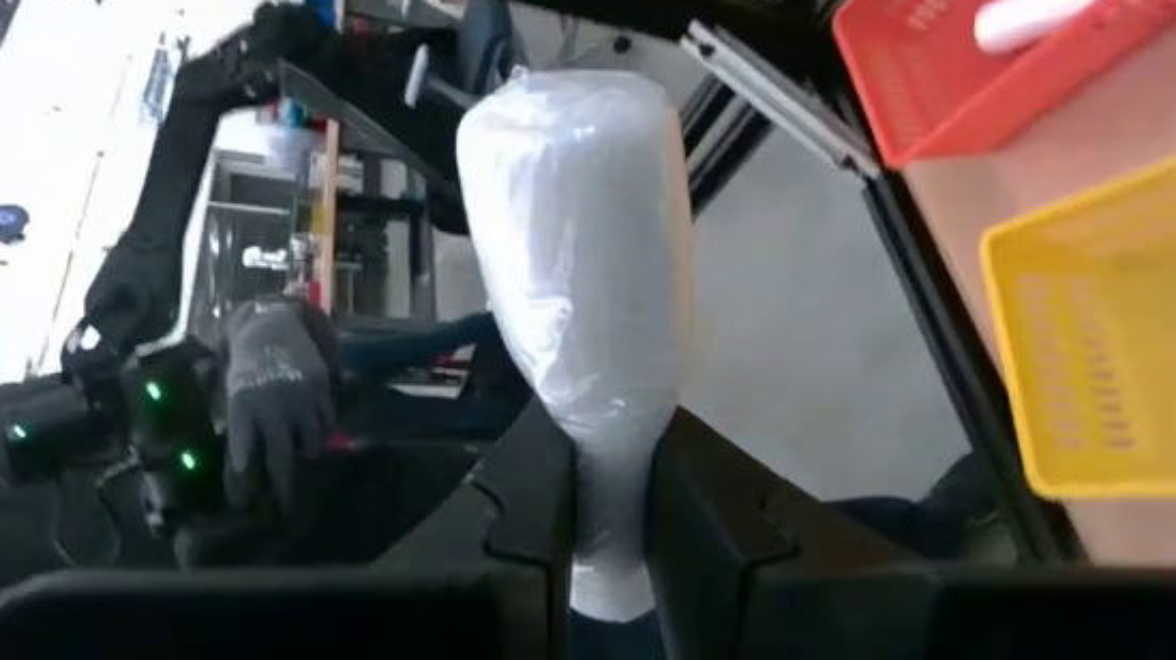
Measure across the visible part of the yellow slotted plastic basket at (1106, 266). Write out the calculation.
True size: about 11.5 cm
Edge pixels: (1106, 185), (1106, 496)
Apparent size = 496 - 185 = 311 px
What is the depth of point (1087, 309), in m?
0.298
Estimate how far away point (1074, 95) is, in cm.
32.6
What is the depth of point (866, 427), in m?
1.425
